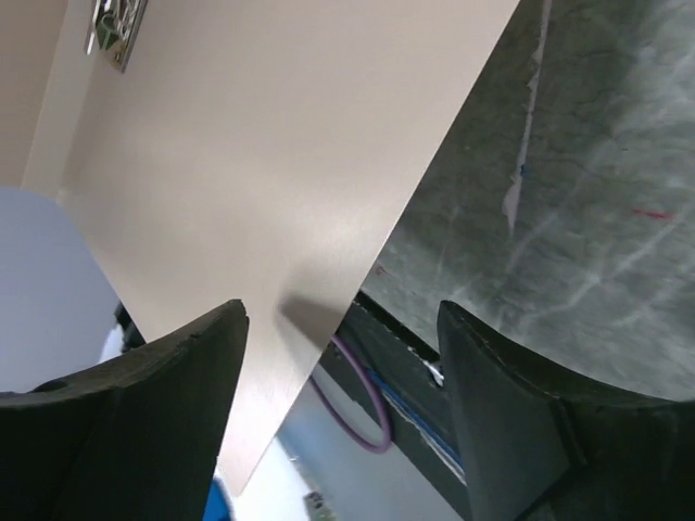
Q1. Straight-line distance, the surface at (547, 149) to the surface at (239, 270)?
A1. 4.9 inches

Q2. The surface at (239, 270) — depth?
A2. 6.6 inches

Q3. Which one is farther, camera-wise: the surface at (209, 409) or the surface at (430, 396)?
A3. The surface at (430, 396)

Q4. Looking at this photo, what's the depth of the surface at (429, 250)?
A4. 9.1 inches

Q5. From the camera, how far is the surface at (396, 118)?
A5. 4.6 inches

